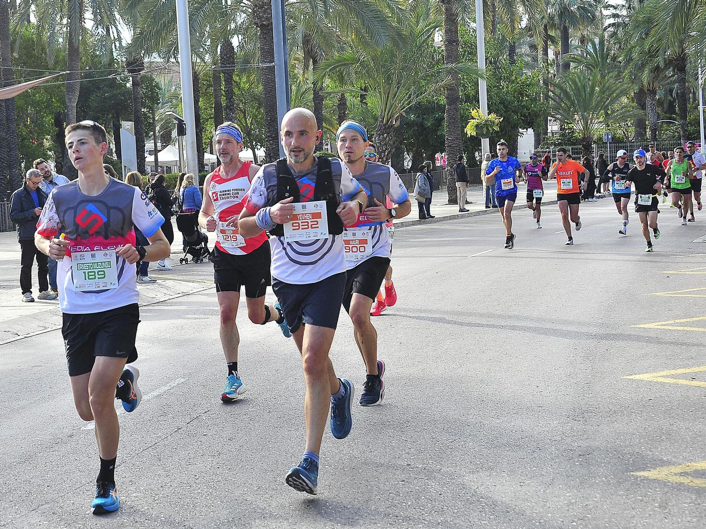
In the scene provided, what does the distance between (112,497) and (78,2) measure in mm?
32219

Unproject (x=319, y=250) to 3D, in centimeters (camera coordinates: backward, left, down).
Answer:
(-456, 17, -7)

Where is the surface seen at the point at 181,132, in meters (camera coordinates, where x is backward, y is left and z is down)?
(-20.79, 4.11, -3.17)

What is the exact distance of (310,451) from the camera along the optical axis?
4.21 metres

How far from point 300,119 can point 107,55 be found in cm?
3879

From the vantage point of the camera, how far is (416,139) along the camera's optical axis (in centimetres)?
5035

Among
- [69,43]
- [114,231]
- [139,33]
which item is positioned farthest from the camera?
[69,43]

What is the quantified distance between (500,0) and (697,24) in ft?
65.6

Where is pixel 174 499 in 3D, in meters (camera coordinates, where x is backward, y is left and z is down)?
(-4.29, 0.88, 1.17)

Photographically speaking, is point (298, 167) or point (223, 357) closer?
point (298, 167)

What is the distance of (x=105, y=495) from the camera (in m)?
4.18

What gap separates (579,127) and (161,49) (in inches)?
1479

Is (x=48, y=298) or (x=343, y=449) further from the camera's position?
(x=48, y=298)

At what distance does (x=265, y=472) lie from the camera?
4.65 m

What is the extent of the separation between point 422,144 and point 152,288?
38366mm

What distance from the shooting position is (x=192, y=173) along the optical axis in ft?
65.2

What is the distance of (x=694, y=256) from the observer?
14.7 meters

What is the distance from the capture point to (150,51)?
87.9ft

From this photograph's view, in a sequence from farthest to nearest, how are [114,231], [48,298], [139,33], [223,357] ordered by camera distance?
[139,33]
[48,298]
[223,357]
[114,231]

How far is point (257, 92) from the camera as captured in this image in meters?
60.0

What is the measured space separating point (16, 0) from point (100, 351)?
38157 millimetres

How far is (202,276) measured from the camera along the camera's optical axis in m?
14.9
